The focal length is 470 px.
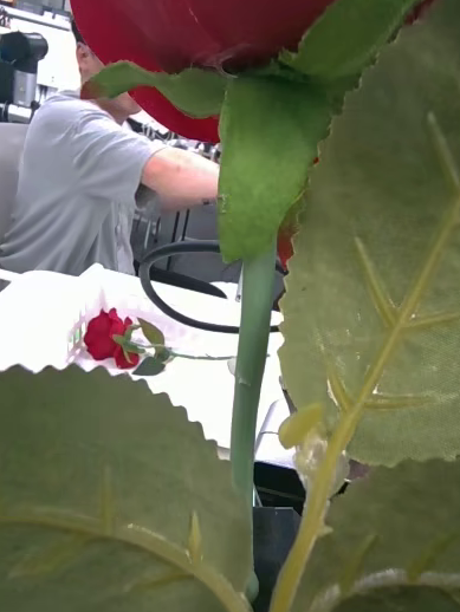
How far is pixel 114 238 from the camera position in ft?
3.445

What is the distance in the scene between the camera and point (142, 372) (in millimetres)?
757

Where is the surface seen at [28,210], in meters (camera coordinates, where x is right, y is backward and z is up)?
(-0.466, -1.085, 0.222)

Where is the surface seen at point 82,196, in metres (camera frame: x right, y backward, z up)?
(-0.321, -1.014, 0.239)

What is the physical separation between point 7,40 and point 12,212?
3.765ft

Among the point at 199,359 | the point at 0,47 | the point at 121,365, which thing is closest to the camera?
the point at 121,365

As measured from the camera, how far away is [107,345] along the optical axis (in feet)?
2.504

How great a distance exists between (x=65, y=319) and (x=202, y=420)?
0.257 metres

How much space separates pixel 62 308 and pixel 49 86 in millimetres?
2338

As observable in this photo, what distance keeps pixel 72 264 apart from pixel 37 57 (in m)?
1.350

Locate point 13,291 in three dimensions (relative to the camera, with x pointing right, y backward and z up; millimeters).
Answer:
(-425, -925, 30)

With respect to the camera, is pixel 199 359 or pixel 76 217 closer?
pixel 199 359

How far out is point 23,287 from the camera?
94.7 cm

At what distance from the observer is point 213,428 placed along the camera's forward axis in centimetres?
68.4

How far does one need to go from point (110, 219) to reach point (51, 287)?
0.642ft

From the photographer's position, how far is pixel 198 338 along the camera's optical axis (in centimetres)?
85.8

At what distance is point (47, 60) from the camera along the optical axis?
2.491 meters

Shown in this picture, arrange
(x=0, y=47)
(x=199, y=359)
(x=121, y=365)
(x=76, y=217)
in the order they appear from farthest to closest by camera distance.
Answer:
(x=0, y=47) → (x=76, y=217) → (x=199, y=359) → (x=121, y=365)

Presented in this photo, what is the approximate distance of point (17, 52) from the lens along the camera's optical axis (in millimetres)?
1896

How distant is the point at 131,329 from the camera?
0.788 m

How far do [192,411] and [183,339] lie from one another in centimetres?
18.2

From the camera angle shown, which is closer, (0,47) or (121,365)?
(121,365)
